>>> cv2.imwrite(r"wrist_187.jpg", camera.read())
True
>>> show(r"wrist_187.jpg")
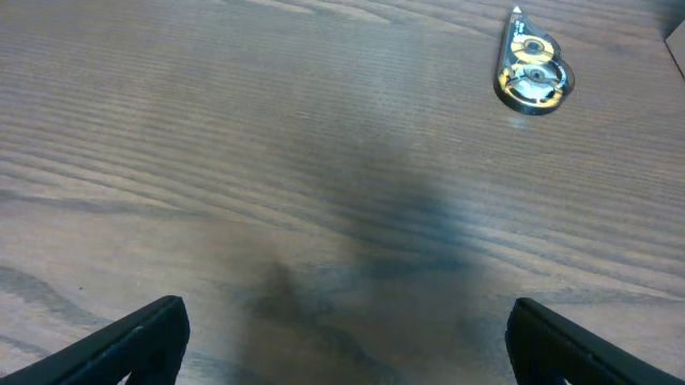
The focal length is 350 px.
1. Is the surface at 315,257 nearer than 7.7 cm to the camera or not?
No
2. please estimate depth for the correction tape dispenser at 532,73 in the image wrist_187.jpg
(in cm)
Maybe 22.6 cm.
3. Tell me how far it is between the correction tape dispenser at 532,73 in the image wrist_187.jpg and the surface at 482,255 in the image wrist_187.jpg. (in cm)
About 13.0 cm.
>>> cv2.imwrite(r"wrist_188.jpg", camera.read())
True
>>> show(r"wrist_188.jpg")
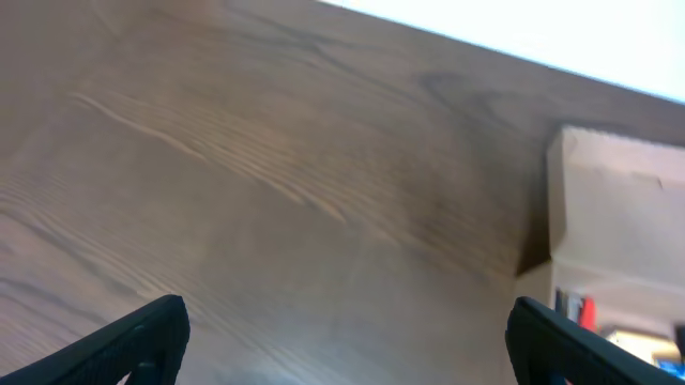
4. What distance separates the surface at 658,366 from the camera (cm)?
33.1 cm from the camera.
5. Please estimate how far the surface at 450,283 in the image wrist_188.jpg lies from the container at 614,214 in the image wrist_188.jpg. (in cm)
It comes to 17.6 cm.
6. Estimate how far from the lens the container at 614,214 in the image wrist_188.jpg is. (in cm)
33.2 cm.
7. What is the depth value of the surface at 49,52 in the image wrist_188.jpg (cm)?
About 60.3 cm.
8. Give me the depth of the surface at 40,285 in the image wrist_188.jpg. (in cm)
About 43.5 cm.
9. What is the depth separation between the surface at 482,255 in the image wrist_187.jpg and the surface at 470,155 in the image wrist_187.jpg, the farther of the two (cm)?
My estimate is 2.9 cm.
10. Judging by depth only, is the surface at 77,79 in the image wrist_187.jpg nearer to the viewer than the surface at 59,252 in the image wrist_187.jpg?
No
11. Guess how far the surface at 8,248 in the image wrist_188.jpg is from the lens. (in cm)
That's 45.8 cm.
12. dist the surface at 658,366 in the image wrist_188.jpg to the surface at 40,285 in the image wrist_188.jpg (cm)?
Looks like 69.6 cm.
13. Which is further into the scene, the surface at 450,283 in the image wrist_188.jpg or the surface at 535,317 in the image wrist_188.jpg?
I think the surface at 450,283 in the image wrist_188.jpg.
